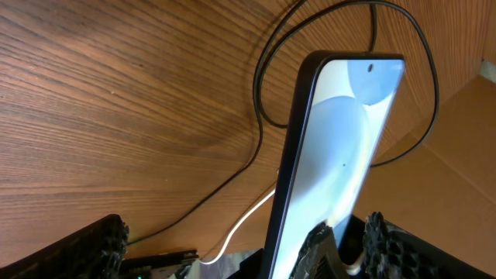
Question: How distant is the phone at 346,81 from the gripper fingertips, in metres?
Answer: Around 0.069 metres to the phone at 346,81.

